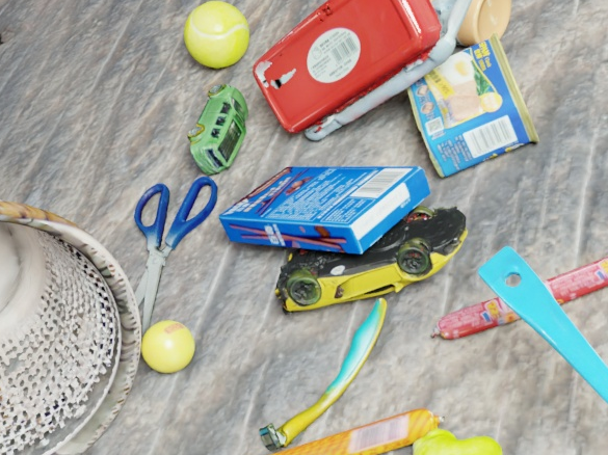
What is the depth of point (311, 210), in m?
0.72
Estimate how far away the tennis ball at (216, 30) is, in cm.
95.5
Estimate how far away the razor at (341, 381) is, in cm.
66.8
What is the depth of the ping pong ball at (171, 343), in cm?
73.2
